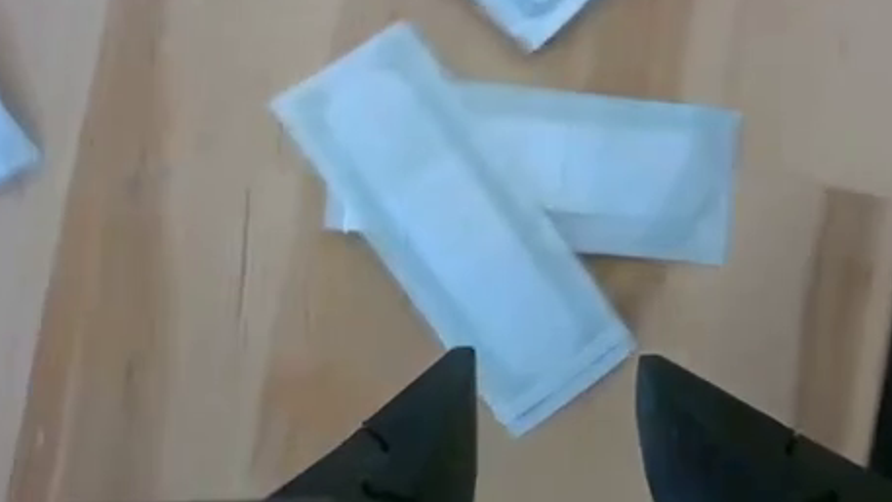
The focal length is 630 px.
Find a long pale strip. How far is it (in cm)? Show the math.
Pixel: (498, 286)
Edge pixels: (338, 63), (577, 394)
Span in pixels = sqrt((577 - 338)**2 + (394 - 63)**2) = 408 px
Physical span ~ 8.8 cm
Distance from the camera = focal length * physical span / span in pixels = 630 * 8.8 / 408 = 13.6 cm
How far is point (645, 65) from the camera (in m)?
0.142
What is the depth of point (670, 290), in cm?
14.3
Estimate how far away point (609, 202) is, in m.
0.140
